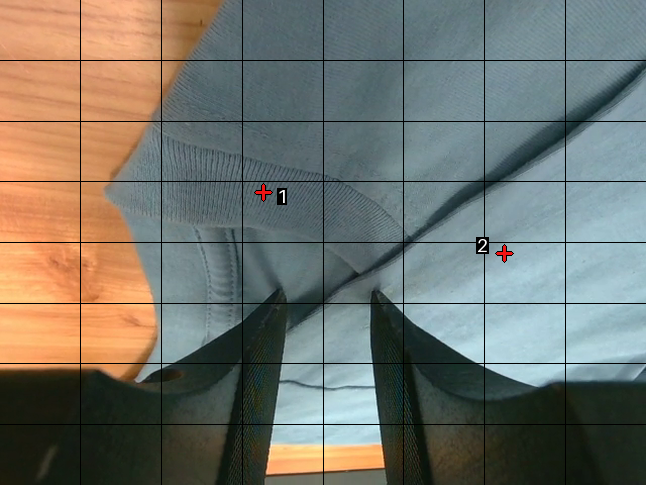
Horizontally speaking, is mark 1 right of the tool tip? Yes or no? no
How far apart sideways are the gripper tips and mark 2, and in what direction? 6.2 cm to the right to line up with mark 2.
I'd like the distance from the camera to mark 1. 10.7 cm or so.
